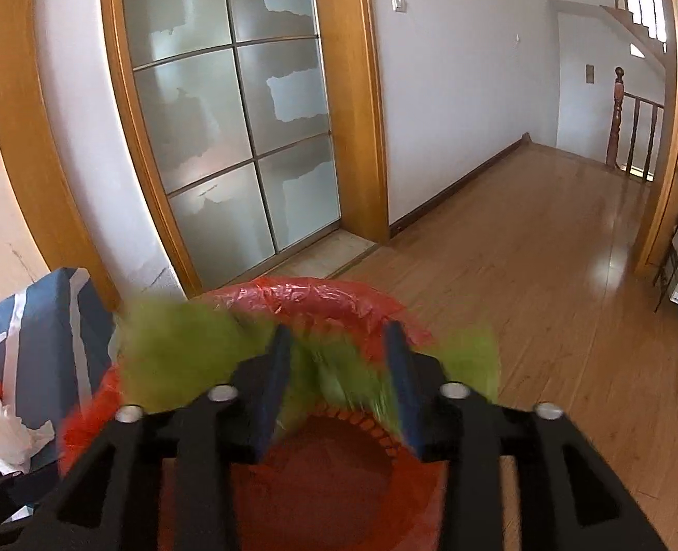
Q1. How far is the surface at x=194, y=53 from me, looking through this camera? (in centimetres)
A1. about 88.0 centimetres

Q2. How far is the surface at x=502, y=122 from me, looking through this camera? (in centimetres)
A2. about 227.5 centimetres

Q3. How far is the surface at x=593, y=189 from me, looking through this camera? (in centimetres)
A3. about 200.9 centimetres

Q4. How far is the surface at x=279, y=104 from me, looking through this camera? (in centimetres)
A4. about 123.5 centimetres

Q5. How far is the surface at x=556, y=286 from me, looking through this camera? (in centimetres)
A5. about 124.4 centimetres

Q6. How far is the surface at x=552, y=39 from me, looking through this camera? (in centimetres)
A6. about 277.2 centimetres

